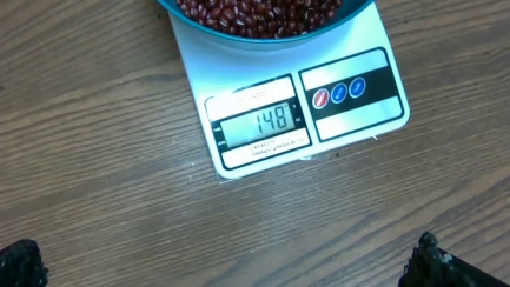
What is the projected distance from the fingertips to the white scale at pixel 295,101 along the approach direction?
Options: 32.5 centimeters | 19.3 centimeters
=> 19.3 centimeters
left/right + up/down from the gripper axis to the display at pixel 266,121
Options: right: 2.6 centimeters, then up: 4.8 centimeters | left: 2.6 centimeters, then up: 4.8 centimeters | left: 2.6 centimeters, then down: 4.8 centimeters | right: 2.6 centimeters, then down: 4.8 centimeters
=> right: 2.6 centimeters, then down: 4.8 centimeters
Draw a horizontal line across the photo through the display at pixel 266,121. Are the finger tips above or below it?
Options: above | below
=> below
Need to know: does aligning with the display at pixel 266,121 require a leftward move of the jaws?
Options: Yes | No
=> No
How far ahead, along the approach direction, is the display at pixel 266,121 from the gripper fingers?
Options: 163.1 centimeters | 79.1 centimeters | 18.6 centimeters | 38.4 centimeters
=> 18.6 centimeters
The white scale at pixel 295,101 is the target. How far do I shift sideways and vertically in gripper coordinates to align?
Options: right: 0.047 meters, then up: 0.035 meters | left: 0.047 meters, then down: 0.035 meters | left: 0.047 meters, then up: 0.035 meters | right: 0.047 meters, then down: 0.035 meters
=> right: 0.047 meters, then down: 0.035 meters
